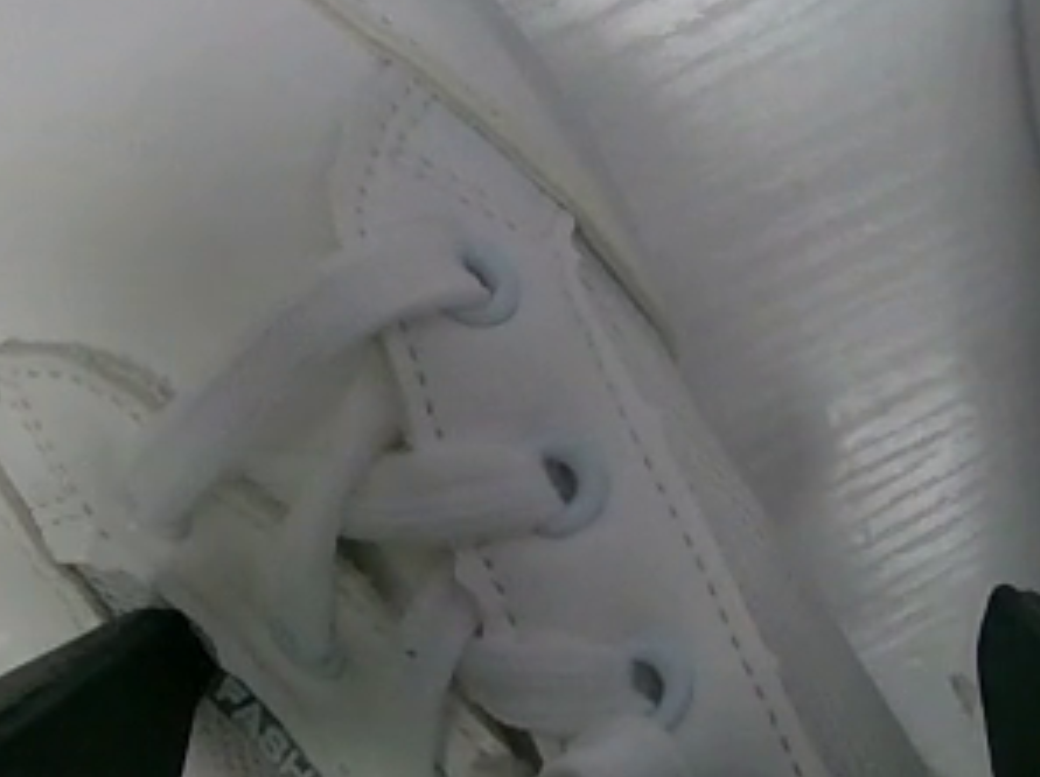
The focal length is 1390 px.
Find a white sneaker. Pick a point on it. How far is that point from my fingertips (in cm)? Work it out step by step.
Where the fingertips would meet: pixel (581, 630), depth: about 14.9 cm
White sneaker: pixel (215, 246), depth: about 12.5 cm
Forward = object depth - fingertip depth = 12.5 - 14.9 = -2.4 cm
Right of the fingertips: about -3.2 cm
Down from the fingertips: about -3.8 cm
Straight-line distance = sqrt(forward^2 + right^2 + down^2) = sqrt((-2.4)^2 + (-3.2)^2 + (-3.8)^2) = 5.5 cm
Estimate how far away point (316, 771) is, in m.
0.131
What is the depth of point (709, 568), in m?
0.125
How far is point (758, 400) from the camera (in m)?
0.189
